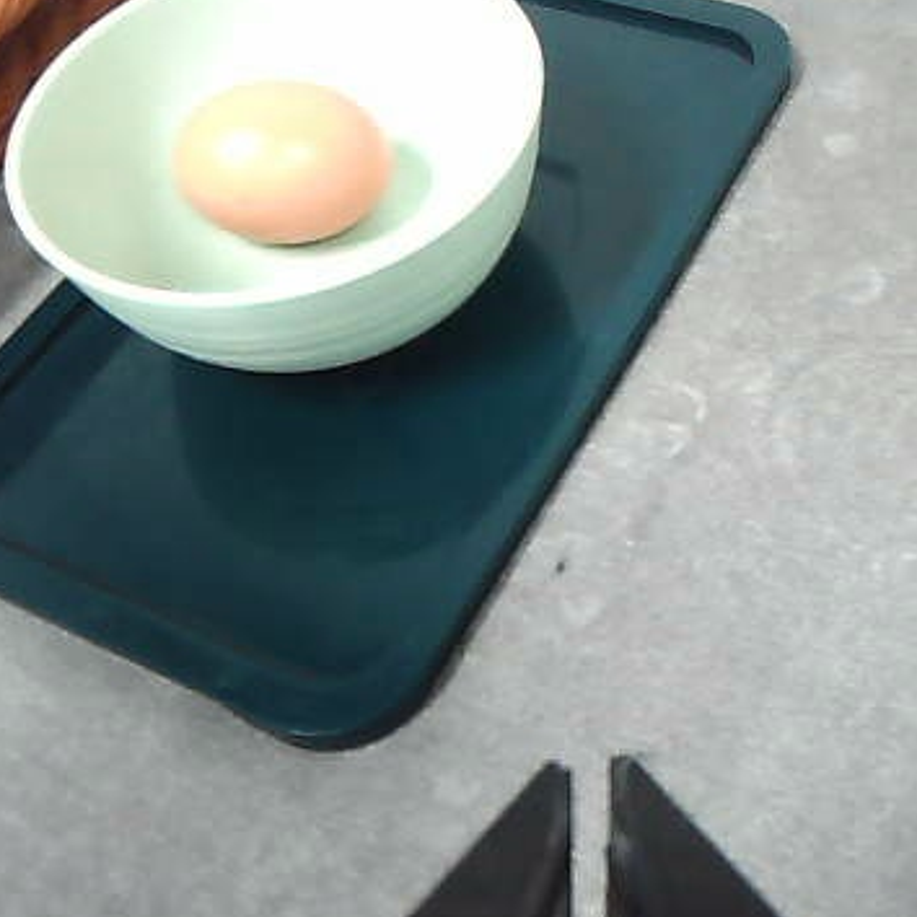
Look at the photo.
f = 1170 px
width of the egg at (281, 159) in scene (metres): 0.057
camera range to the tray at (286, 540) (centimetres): 29.2
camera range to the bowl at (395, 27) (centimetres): 32.6
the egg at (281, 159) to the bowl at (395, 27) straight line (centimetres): 5.3
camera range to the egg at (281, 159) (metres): 0.309
